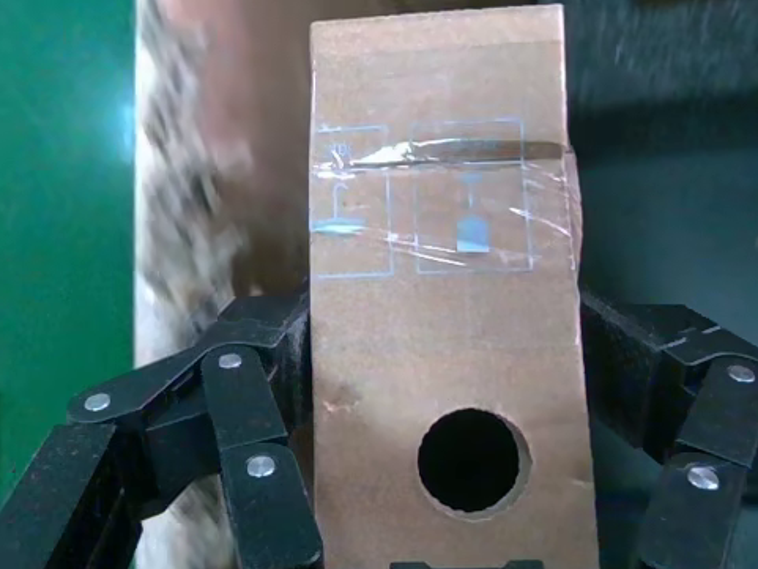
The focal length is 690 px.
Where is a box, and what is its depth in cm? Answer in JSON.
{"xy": [448, 380], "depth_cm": 13.5}
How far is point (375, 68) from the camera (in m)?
0.15
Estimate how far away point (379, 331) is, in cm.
13.8
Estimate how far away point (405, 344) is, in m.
0.14
